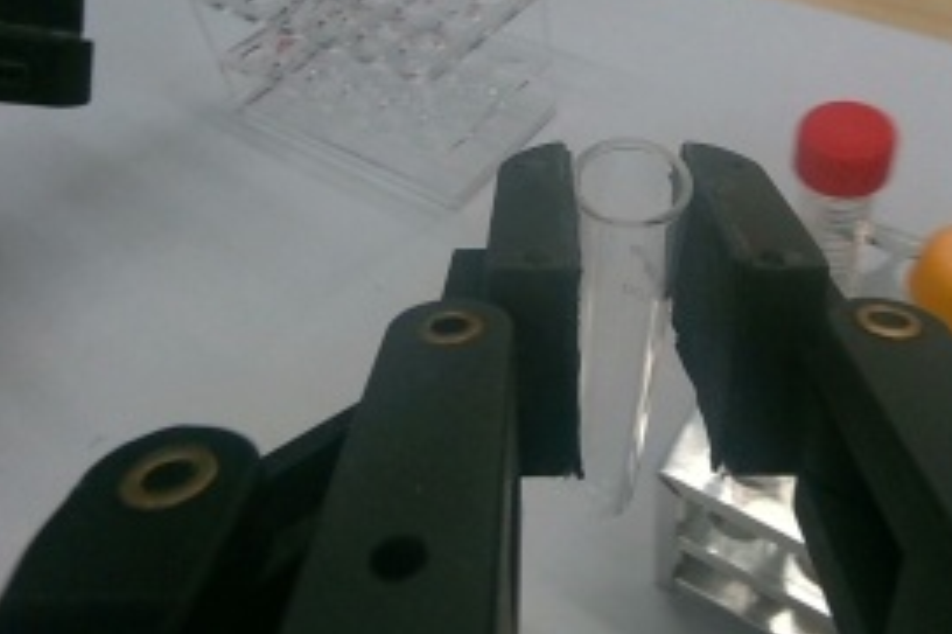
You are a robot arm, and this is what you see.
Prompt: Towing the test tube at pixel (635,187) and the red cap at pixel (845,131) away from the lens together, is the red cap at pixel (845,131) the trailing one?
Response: No

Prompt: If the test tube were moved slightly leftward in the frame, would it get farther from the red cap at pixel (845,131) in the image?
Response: Yes

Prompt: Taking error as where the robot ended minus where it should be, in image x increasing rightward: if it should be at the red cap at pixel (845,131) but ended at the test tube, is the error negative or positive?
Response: Negative

